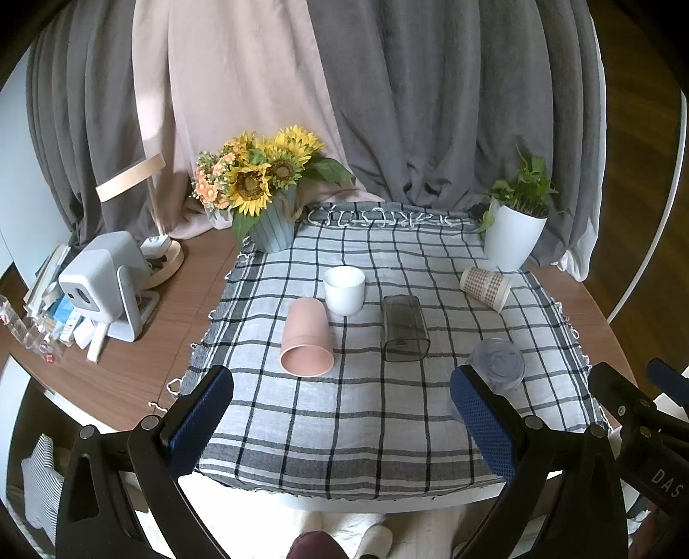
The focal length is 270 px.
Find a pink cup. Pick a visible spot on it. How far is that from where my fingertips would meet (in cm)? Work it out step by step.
Where the fingertips would meet: pixel (340, 360), depth ≈ 13.1 cm
Pink cup: pixel (306, 338), depth ≈ 33.4 cm
Forward = object depth − fingertip depth = 33.4 − 13.1 = 20.3 cm
Right of the fingertips ≈ -4.5 cm
Down from the fingertips ≈ 2.4 cm
Straight-line distance = √(forward² + right² + down²) = √(20.3² + (-4.5)² + 2.4²) = 20.9 cm
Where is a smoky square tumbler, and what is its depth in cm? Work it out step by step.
Pixel: (405, 328)
Opposite edges: (405, 295), (406, 361)
Span in the image = √((406 − 405)² + (361 − 295)²) = 66 px
True span ≈ 10.6 cm
Distance = focal length × true span / span in the image = 270 × 10.6 / 66 = 43.4 cm
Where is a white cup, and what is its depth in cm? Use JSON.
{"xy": [344, 288], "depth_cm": 40.4}
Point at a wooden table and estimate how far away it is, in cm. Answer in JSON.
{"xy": [141, 357], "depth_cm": 38.5}
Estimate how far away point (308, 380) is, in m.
0.364
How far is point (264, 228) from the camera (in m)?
0.544
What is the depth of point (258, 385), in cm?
35.6
